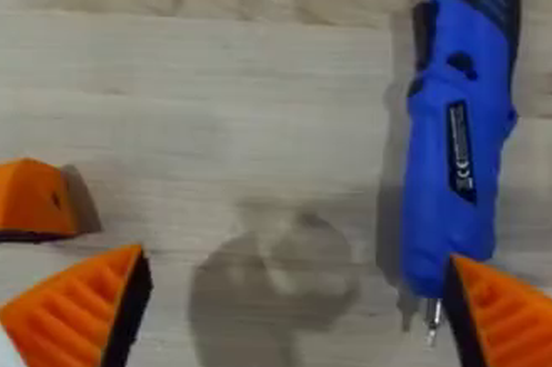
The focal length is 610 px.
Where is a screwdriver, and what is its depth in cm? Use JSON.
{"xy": [460, 99], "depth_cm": 30.0}
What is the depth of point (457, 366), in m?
0.335
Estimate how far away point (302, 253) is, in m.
0.340
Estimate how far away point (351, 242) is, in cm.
33.9
